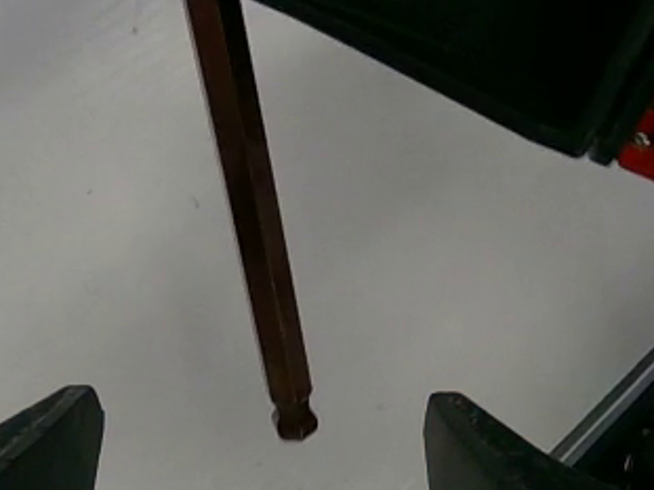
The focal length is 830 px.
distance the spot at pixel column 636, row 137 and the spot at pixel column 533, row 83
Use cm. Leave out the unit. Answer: 1.7
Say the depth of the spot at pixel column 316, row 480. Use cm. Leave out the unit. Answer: 36.0
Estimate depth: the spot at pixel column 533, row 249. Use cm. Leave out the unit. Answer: 42.7
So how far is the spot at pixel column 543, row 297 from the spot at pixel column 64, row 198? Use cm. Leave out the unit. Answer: 25.2
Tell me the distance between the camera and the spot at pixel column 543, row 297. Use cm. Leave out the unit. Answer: 43.3
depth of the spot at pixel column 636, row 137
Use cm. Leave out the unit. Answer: 11.9
